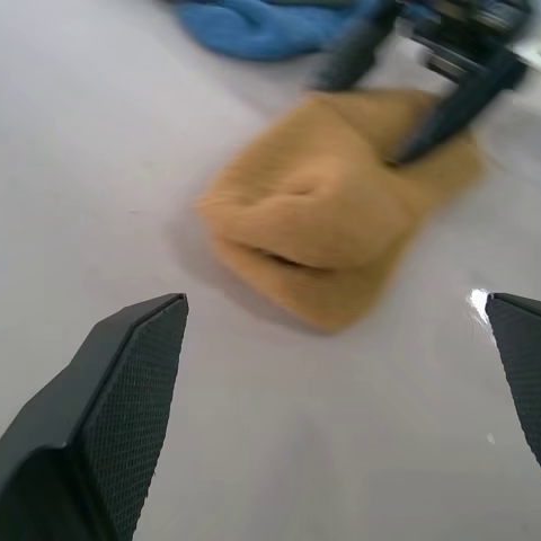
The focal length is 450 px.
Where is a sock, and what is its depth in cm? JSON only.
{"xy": [331, 224], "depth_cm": 14.8}
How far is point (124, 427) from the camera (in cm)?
6.7
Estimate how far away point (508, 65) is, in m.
0.197
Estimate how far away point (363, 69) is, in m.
0.229
